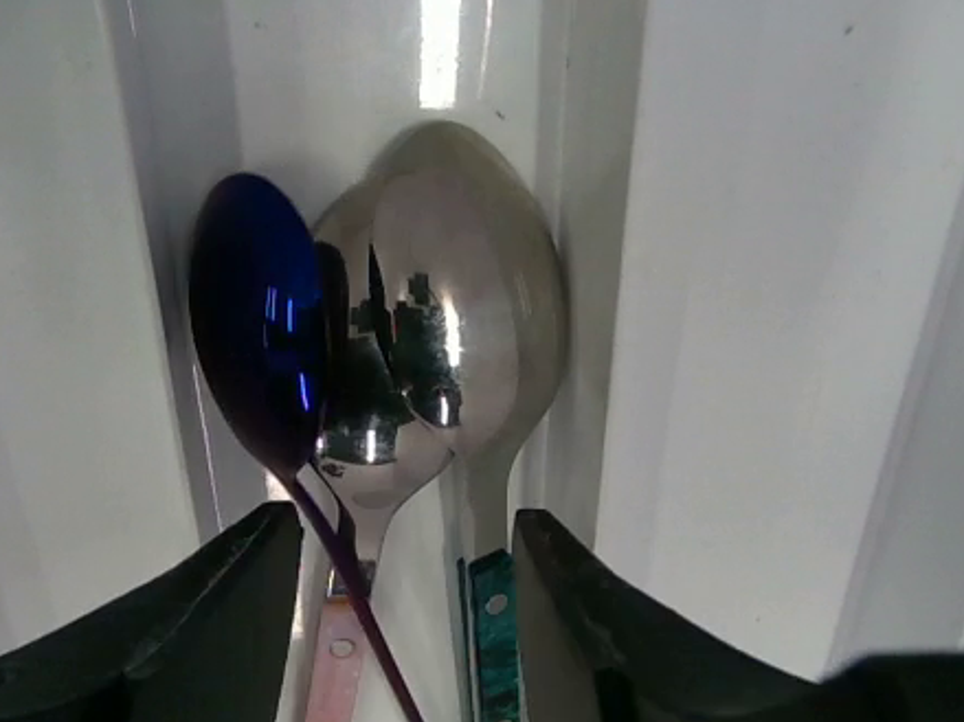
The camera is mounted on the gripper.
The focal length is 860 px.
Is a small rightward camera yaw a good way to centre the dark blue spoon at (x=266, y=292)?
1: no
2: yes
1
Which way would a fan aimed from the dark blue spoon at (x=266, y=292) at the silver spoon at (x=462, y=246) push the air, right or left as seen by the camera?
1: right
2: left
1
